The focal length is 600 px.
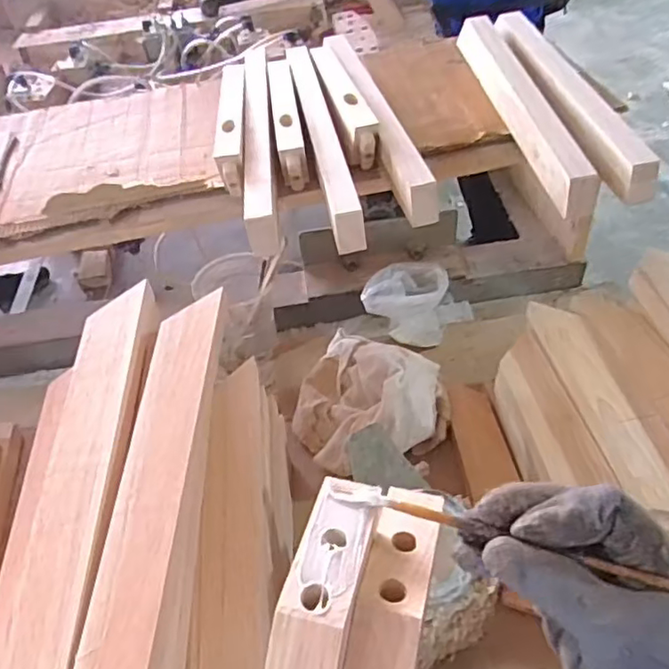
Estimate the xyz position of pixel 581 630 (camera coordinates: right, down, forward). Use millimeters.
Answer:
(100, 119, 241)

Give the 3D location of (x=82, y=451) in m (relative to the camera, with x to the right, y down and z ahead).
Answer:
(-0.207, 0.096, 0.490)

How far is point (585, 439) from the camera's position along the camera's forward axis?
0.609m

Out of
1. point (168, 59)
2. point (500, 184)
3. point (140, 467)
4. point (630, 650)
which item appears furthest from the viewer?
point (168, 59)

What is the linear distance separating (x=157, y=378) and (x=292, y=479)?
26.6 centimetres

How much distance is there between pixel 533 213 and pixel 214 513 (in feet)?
2.303

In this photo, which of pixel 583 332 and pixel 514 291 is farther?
pixel 514 291

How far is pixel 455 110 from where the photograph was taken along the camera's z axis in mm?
788

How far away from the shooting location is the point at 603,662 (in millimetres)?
239

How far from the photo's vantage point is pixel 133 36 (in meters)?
1.467

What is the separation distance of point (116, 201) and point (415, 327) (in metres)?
0.424

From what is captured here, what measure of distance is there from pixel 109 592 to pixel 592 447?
0.461 meters

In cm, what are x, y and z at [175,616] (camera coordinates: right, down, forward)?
(-11.6, 20.6, 43.6)

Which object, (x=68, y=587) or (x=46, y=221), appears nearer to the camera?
(x=68, y=587)

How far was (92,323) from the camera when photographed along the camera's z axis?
0.591 meters

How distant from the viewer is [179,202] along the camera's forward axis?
2.416 feet

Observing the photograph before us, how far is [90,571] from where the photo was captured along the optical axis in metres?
0.422

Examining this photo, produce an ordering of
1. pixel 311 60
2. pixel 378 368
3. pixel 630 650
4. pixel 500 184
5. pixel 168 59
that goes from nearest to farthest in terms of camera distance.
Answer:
pixel 630 650 → pixel 378 368 → pixel 311 60 → pixel 500 184 → pixel 168 59

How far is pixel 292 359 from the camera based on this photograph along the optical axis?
0.872 meters

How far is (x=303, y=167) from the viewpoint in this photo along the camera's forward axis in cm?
67.4

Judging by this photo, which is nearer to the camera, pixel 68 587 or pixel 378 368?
pixel 68 587

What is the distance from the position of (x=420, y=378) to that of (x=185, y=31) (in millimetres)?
1132

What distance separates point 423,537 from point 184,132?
2.288 ft
